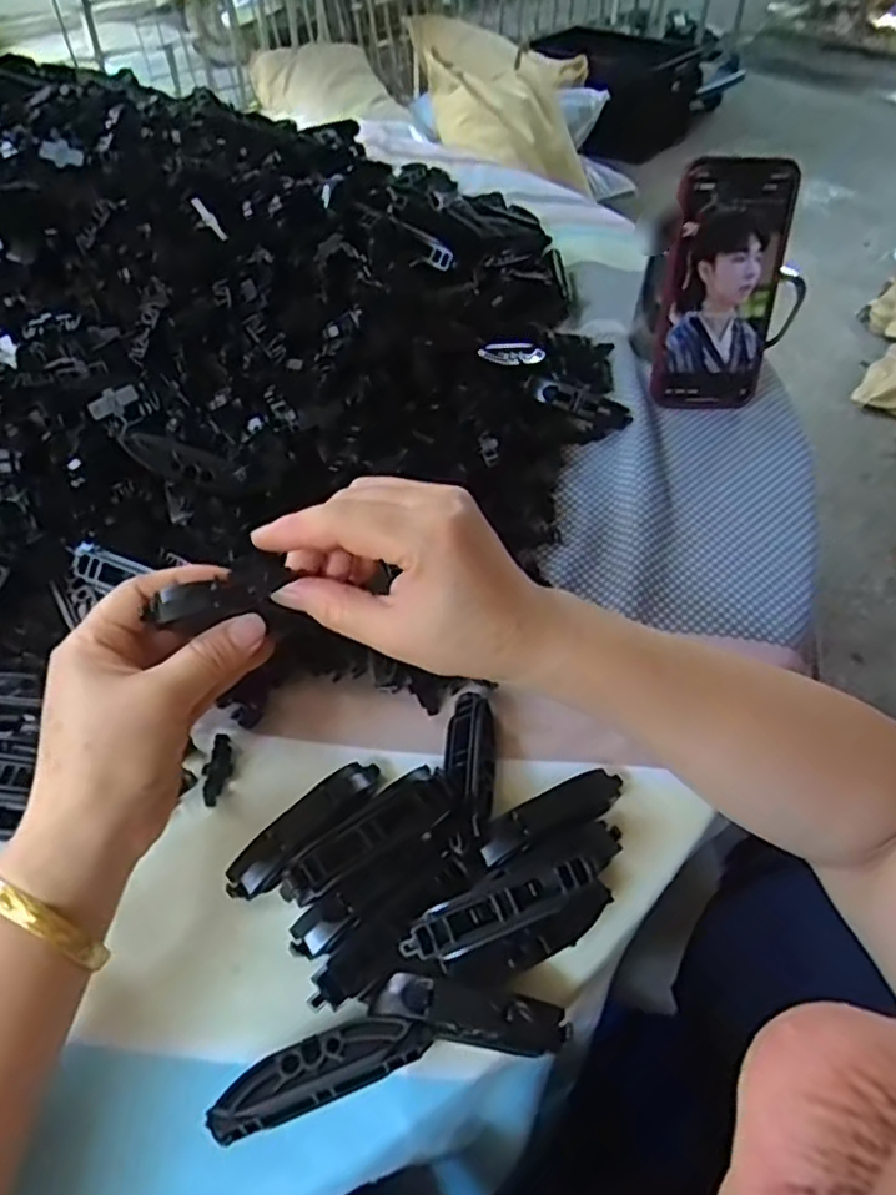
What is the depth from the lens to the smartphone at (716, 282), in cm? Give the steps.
Edge pixels: (724, 156), (724, 407)
Real size parallel to the image plane ≈ 17.0 cm
Apparent size = 407 - 156 = 251 px
Focal length ≈ 770 px
Distance = focal length × real size / apparent size = 770 × 17.0 / 251 = 52.2 cm
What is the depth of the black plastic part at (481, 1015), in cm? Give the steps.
Edge pixels: (377, 996), (568, 1039)
Real size parallel to the image plane ≈ 7.5 cm
Apparent size = √((568 - 377)² + (1039 - 996)²) = 196 px
Distance = focal length × real size / apparent size = 770 × 7.5 / 196 = 29.5 cm
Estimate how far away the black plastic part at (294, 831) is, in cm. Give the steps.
Edge pixels: (230, 896), (373, 763)
Real size parallel to the image plane ≈ 8.6 cm
Apparent size = √((373 - 230)² + (896 - 763)²) = 195 px
Distance = focal length × real size / apparent size = 770 × 8.6 / 195 = 34.0 cm
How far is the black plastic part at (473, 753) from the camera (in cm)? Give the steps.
Edge pixels: (483, 686), (472, 834)
Real size parallel to the image plane ≈ 6.9 cm
Apparent size = √((483 - 472)² + (834 - 686)²) = 148 px
Distance = focal length × real size / apparent size = 770 × 6.9 / 148 = 35.9 cm
